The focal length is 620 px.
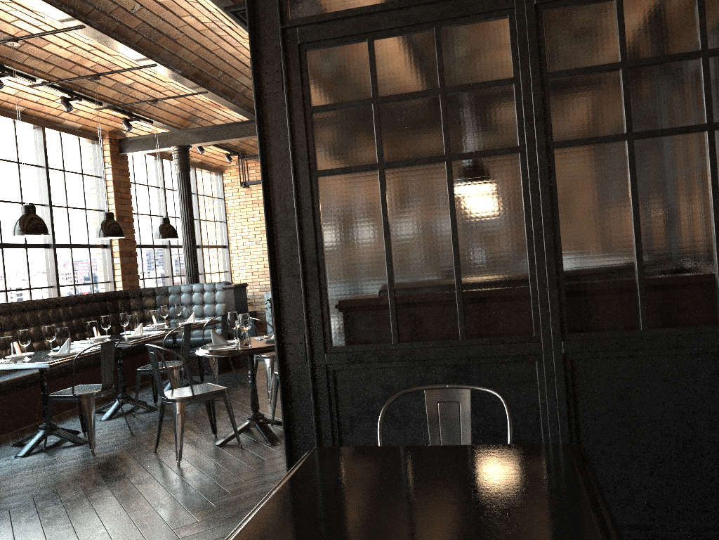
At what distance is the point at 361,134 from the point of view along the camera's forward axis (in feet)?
9.53

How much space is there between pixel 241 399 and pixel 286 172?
13.3ft

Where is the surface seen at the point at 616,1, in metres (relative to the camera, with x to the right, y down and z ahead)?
(1.09, -1.13, 2.63)

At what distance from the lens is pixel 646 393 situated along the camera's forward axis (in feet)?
8.74

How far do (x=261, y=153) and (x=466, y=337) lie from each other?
1.30m

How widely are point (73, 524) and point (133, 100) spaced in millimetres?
5741

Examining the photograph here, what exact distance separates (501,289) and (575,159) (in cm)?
64

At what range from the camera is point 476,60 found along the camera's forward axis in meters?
2.78

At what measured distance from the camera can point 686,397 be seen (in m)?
2.63

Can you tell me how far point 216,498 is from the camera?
371 centimetres

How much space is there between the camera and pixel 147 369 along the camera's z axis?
20.1 feet

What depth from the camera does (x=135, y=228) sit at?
10167 millimetres

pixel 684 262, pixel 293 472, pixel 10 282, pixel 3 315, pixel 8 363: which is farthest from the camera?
pixel 10 282

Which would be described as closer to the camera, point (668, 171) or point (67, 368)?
point (668, 171)

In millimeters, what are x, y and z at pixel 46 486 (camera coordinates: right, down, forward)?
(-2114, 1459, 4208)

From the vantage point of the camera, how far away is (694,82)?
2.59 m

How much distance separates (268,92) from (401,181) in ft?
2.55

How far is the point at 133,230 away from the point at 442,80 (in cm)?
799

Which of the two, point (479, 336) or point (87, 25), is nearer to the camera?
point (479, 336)

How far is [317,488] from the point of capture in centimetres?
162

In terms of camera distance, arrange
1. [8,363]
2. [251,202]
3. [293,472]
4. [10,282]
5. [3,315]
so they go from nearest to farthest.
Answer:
[293,472], [8,363], [3,315], [10,282], [251,202]

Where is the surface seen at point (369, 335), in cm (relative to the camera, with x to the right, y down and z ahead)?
(5, 31, 293)

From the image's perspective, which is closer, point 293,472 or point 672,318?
point 293,472
